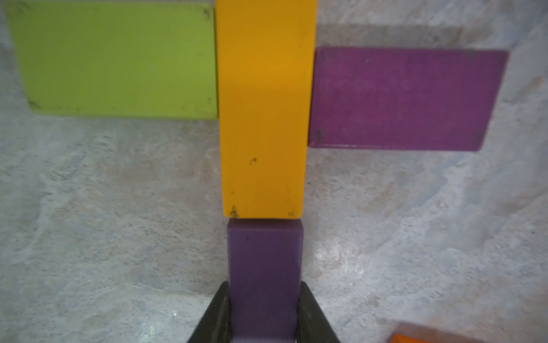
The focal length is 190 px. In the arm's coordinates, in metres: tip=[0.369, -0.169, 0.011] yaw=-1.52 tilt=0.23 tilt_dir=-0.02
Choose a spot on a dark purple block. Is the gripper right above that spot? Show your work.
Dark purple block: at (263, 261)
Where the gripper would land: (266, 289)
Offset right in the picture ≈ -0.002 m
Offset up in the picture ≈ 0.026 m
Picture right, in the arm's axes = (cos(yaw), sin(yaw)) = (cos(-1.52), sin(-1.52)) = (0.051, -0.999)
Picture up, in the arm's axes = (-sin(yaw), cos(yaw)) = (0.999, 0.051)
Move = offset right × picture right + offset up × picture up = -0.002 × (0.051, -0.999) + 0.026 × (0.999, 0.051) = (0.026, 0.003) m
Goal = tip + move = (0.369, -0.169) + (0.026, 0.003) = (0.395, -0.166) m
Distance to move = √(0.026² + 0.003²) = 0.026 m
Lined up (within 0.02 m)? 0.026 ≥ 0.02, so no
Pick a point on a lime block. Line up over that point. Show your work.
Lime block: at (118, 59)
Where the gripper would land: (266, 289)
Offset right in the picture ≈ -0.044 m
Offset up in the picture ≈ 0.091 m
Picture right, in the arm's axes = (cos(yaw), sin(yaw)) = (cos(-1.52), sin(-1.52)) = (0.051, -0.999)
Picture up, in the arm's axes = (-sin(yaw), cos(yaw)) = (0.999, 0.051)
Move = offset right × picture right + offset up × picture up = -0.044 × (0.051, -0.999) + 0.091 × (0.999, 0.051) = (0.089, 0.049) m
Goal = tip + move = (0.369, -0.169) + (0.089, 0.049) = (0.458, -0.120) m
Distance to move = √(0.089² + 0.049²) = 0.102 m
Lined up before moving (within 0.02 m)? 0.102 ≥ 0.02, so no
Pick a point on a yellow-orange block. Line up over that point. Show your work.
Yellow-orange block: at (262, 113)
Where the gripper would land: (266, 289)
Offset right in the picture ≈ -0.002 m
Offset up in the picture ≈ 0.076 m
Picture right, in the arm's axes = (cos(yaw), sin(yaw)) = (cos(-1.52), sin(-1.52)) = (0.051, -0.999)
Picture up, in the arm's axes = (-sin(yaw), cos(yaw)) = (0.999, 0.051)
Move = offset right × picture right + offset up × picture up = -0.002 × (0.051, -0.999) + 0.076 × (0.999, 0.051) = (0.076, 0.006) m
Goal = tip + move = (0.369, -0.169) + (0.076, 0.006) = (0.445, -0.163) m
Distance to move = √(0.076² + 0.006²) = 0.076 m
Lined up before moving (within 0.02 m)? 0.076 ≥ 0.02, so no
